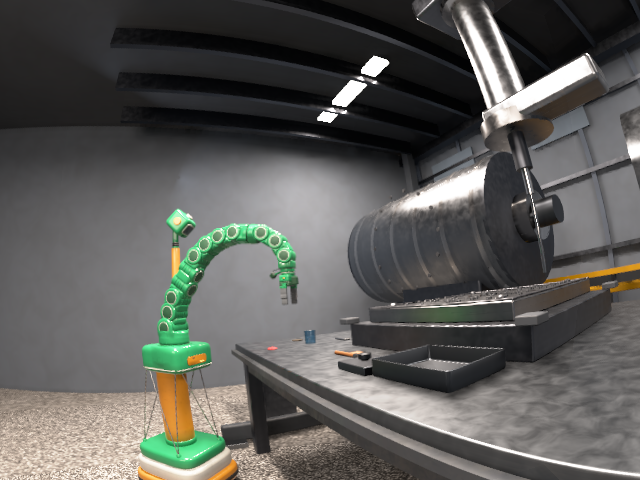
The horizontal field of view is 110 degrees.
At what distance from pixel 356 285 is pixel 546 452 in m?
4.71

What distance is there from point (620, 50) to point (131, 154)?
6.25m

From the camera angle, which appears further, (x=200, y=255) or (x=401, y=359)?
(x=200, y=255)

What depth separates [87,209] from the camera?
353.7cm

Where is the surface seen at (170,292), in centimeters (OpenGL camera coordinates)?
(-76.3, -26.8, -156.6)

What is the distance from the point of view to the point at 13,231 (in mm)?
3001

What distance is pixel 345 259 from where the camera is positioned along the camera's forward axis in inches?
197.77

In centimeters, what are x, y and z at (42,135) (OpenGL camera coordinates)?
(-387.9, 146.1, -334.0)

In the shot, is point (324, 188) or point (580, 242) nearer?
point (580, 242)

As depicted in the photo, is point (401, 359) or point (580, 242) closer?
point (401, 359)

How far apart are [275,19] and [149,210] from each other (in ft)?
9.13

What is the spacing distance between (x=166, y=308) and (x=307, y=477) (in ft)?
4.11

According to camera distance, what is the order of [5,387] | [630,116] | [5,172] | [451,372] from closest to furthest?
1. [451,372]
2. [630,116]
3. [5,387]
4. [5,172]

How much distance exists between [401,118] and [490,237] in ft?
9.22

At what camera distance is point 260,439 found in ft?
6.39

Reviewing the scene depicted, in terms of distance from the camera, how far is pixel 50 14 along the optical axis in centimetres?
176.5

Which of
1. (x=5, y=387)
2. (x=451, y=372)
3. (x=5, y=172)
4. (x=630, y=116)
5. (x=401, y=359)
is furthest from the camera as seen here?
(x=5, y=172)

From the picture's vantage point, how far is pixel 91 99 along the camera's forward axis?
315.4cm

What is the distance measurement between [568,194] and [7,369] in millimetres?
7309

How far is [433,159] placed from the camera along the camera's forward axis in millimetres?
5395

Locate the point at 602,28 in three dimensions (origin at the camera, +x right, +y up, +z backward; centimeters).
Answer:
(320.9, 240.2, -223.5)

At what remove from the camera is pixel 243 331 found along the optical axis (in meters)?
4.15

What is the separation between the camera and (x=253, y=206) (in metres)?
4.55
